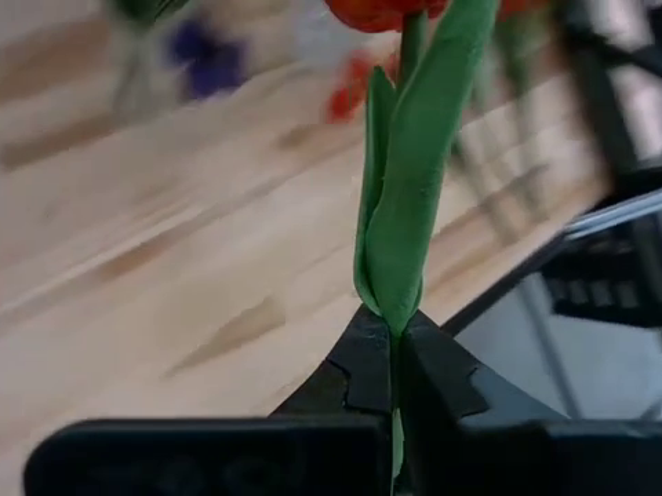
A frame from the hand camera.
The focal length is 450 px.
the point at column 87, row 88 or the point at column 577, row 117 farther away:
the point at column 577, row 117
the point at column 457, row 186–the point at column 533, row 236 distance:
0.14 metres
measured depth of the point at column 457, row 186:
0.51 metres
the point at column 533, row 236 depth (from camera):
0.56 metres
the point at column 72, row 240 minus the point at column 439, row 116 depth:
0.26 metres
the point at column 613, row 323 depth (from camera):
0.71 metres
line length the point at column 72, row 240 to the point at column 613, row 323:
0.77 metres
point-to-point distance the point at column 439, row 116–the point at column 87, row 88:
0.36 metres
